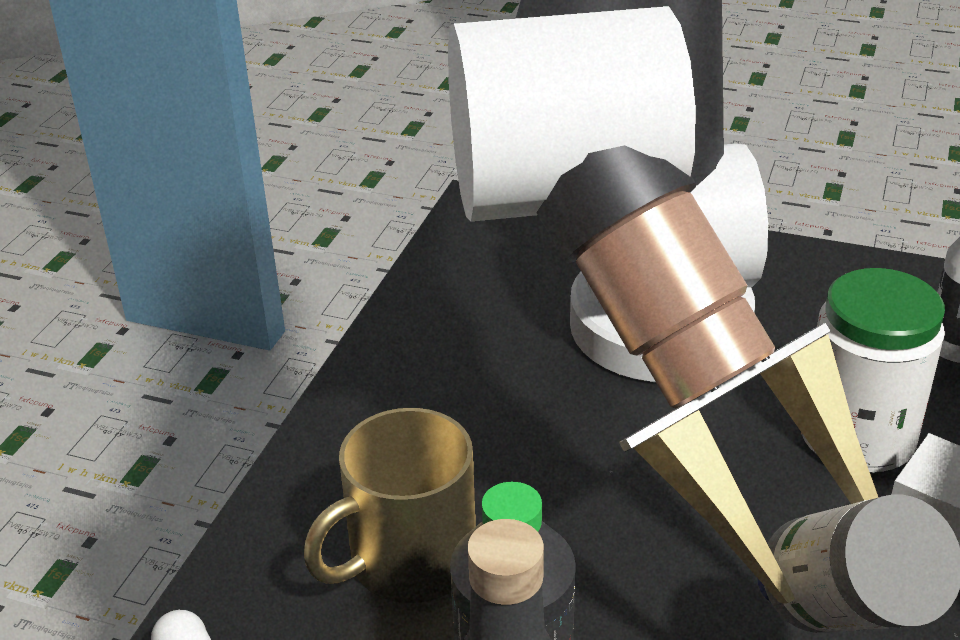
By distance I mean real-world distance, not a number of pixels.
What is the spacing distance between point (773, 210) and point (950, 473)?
1.89 metres

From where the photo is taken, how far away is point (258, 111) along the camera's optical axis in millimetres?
3017

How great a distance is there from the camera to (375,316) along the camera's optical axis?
3.327 feet

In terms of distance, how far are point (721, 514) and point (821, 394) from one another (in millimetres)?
86

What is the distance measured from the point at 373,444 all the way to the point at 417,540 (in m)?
0.07

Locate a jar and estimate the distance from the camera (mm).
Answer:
[884, 357], 796 mm

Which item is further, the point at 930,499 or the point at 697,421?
the point at 930,499

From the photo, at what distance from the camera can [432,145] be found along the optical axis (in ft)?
9.41

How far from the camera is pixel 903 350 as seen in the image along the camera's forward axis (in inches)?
31.34

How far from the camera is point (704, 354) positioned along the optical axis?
64.5cm

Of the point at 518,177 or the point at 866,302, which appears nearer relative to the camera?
the point at 518,177

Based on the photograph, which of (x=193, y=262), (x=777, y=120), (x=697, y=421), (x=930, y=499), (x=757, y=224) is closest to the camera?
(x=697, y=421)

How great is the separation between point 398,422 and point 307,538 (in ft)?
0.32

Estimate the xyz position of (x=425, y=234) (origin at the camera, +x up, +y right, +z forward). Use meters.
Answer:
(0.074, -0.047, 1.107)

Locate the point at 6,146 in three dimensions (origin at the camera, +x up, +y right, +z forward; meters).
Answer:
(0.396, -1.080, 2.912)

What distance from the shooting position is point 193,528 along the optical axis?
194.3 cm

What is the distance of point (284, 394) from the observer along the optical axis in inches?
86.19

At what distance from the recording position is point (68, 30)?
200.9 cm
